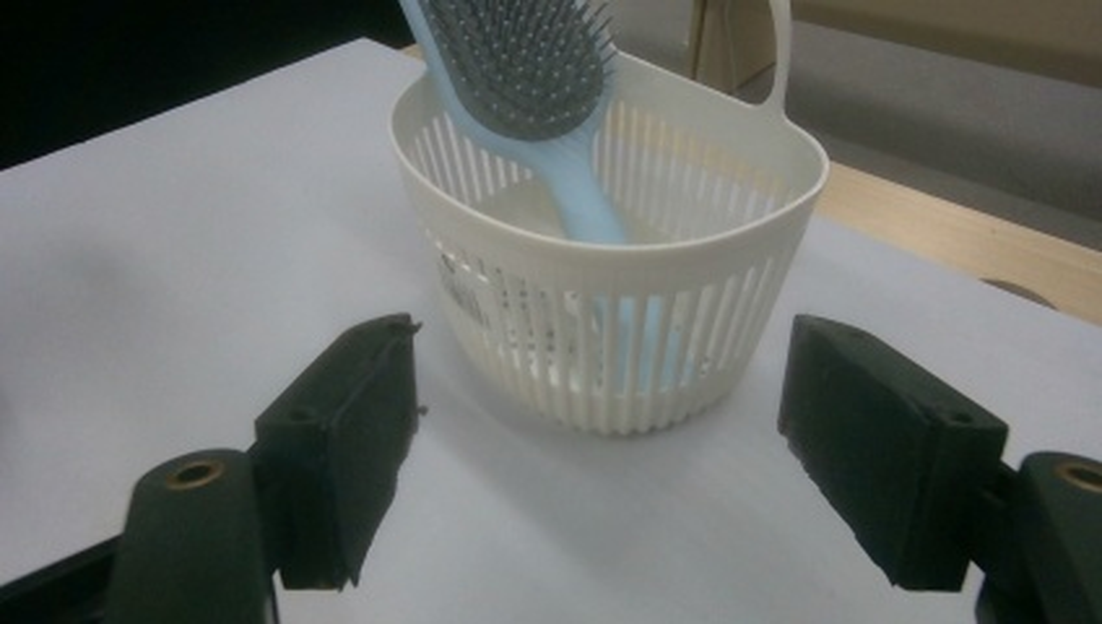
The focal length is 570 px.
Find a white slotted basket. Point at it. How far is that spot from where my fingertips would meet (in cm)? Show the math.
Where the fingertips would meet: at (594, 345), depth ≈ 11.2 cm
White slotted basket: at (710, 167), depth ≈ 22.9 cm
Forward = object depth - fingertip depth = 22.9 - 11.2 = 11.7 cm
Right of the fingertips ≈ 5.6 cm
Down from the fingertips ≈ -6.5 cm
Total distance = sqrt(forward^2 + right^2 + down^2) = sqrt(11.7^2 + 5.6^2 + (-6.5)^2) = 14.5 cm
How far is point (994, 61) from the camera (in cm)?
122.1
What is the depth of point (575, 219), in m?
0.229
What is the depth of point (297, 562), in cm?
6.9
